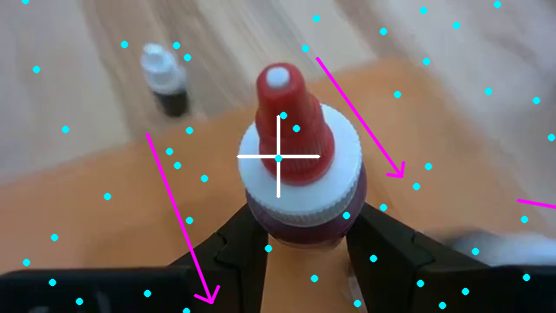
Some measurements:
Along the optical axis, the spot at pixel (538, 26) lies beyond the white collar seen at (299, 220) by 18 cm.
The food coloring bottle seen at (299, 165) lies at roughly 6 cm from the camera.
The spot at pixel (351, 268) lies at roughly 15 cm from the camera.
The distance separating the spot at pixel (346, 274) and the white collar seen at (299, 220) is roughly 10 cm.
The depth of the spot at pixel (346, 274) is 15 cm.
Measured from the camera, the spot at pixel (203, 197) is 16 cm away.
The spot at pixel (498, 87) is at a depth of 21 cm.
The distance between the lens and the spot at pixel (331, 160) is 7 cm.
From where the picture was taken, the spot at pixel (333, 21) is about 22 cm away.
